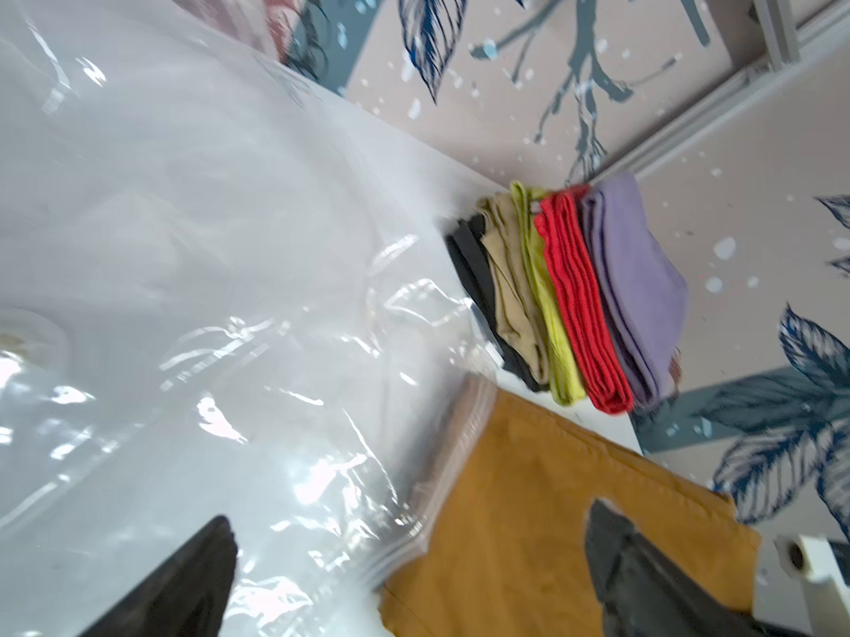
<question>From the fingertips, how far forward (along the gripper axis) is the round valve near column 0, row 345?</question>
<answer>About 11.7 centimetres along the axis.</answer>
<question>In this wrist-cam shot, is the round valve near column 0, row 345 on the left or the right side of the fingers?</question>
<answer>Left, that's it.</answer>
